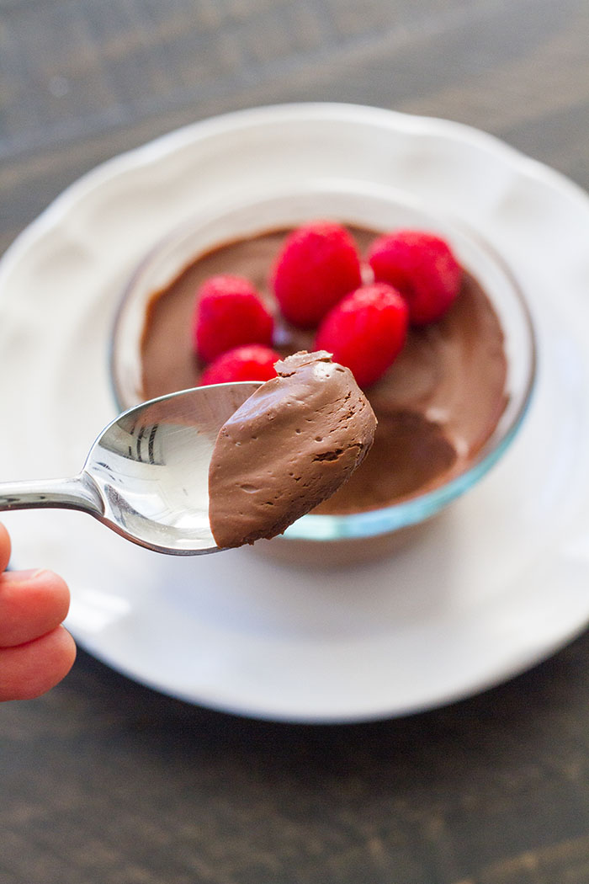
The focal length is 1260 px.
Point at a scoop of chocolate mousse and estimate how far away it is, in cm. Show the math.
Pixel: (288, 448)
Opposite edges: (215, 542), (348, 369)
Size in the image = sqrt((348 - 215)^2 + (542 - 369)^2) = 218 px
Physical size: about 4.0 cm
Distance from the camera = focal length * physical size / size in the image = 1260 * 4.0 / 218 = 23.1 cm
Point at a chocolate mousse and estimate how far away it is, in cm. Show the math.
Pixel: (402, 402)
Opposite edges: (153, 301), (495, 423)
Size in the image = sqrt((495 - 153)^2 + (423 - 301)^2) = 363 px
Physical size: about 8.7 cm
Distance from the camera = focal length * physical size / size in the image = 1260 * 8.7 / 363 = 30.2 cm
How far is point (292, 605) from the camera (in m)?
0.288
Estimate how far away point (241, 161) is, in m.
0.356
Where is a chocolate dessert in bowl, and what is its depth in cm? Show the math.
Pixel: (408, 398)
Opposite edges: (154, 249), (506, 444)
Size in the image = sqrt((506 - 154)^2 + (444 - 249)^2) = 402 px
Physical size: about 9.7 cm
Distance from the camera = focal length * physical size / size in the image = 1260 * 9.7 / 402 = 30.4 cm
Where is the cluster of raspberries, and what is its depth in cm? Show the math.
Pixel: (327, 303)
Opposite edges: (193, 338), (460, 268)
Size in the image = sqrt((460 - 193)^2 + (338 - 268)^2) = 276 px
Physical size: about 6.5 cm
Distance from the camera = focal length * physical size / size in the image = 1260 * 6.5 / 276 = 29.7 cm
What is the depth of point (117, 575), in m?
0.293
